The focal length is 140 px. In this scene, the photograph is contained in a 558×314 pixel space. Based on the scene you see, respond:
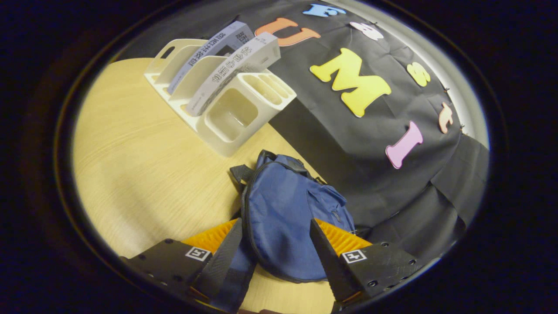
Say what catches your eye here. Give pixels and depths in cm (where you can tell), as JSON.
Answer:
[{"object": "blue schoolbag", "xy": [289, 218], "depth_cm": 20.6}, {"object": "books", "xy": [239, 57]}]

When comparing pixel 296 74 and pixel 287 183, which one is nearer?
pixel 287 183

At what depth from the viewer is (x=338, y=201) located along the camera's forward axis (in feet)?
1.413

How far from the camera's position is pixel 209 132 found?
0.238m

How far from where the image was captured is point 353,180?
0.689 m

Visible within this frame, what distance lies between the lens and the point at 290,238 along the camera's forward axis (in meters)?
0.172

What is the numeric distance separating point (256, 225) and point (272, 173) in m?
0.122

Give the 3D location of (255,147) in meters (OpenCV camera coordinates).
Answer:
(-0.070, -0.044, 0.401)

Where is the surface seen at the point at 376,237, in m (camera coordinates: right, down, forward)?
(0.607, 0.543, 0.585)

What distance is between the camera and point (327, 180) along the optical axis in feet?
2.452

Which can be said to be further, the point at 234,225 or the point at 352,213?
the point at 352,213

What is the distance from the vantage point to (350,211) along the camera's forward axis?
0.742m

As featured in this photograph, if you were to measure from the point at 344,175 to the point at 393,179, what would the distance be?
1.090 feet

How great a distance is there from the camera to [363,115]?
0.562 m

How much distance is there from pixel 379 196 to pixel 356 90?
69.4 cm

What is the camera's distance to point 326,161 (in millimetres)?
692

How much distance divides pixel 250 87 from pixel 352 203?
84.0 centimetres

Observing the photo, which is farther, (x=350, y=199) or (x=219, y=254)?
(x=350, y=199)
